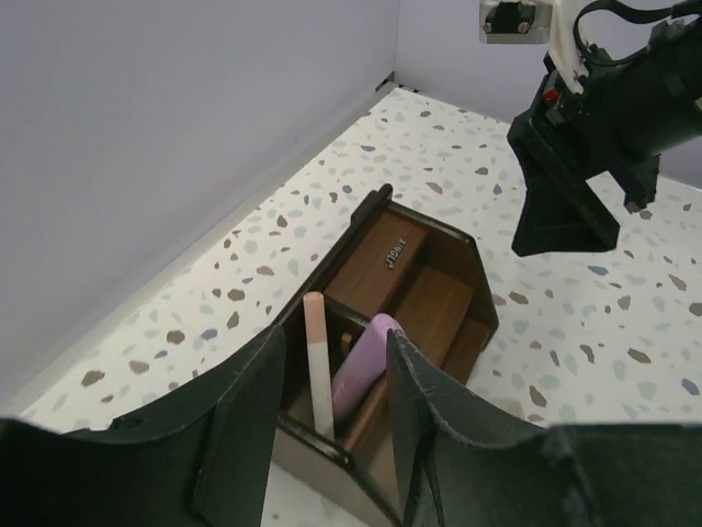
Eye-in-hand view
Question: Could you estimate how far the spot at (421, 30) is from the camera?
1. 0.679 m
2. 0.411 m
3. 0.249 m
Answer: 1. 0.679 m

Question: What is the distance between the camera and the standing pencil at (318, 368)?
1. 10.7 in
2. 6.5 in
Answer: 1. 10.7 in

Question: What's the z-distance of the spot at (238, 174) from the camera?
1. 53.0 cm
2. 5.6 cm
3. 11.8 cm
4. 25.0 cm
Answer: 1. 53.0 cm

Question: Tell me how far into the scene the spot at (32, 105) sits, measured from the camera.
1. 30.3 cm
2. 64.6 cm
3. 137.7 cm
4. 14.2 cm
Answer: 1. 30.3 cm

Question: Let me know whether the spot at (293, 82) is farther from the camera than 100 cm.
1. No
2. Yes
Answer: 1. No

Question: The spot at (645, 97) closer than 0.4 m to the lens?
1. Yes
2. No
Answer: 1. Yes

